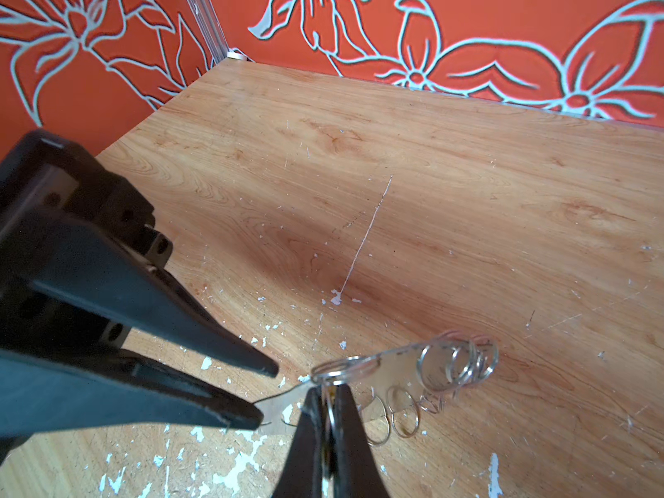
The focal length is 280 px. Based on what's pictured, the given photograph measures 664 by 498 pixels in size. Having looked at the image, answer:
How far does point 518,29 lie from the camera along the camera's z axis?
36.6 centimetres

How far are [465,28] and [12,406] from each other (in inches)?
21.35

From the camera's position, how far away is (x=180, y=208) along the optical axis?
407mm

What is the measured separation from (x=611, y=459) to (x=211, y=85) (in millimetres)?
782

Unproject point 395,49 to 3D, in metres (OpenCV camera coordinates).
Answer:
(0.108, -0.321, 0.469)

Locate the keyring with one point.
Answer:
[393, 362]

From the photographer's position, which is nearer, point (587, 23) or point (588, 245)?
point (588, 245)

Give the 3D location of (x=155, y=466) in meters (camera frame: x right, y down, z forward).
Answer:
(-0.150, 0.172, 0.240)

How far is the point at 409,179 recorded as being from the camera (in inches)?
14.23

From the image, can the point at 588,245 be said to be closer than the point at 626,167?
Yes

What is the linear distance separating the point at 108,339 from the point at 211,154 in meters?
0.406

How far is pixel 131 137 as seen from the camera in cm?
54.7

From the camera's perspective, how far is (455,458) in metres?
0.210

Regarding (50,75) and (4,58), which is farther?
(50,75)

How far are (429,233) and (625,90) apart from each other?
1.034 ft

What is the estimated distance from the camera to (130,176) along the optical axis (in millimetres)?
474

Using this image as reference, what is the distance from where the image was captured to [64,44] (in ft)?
1.564

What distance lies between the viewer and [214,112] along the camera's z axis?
0.542 metres
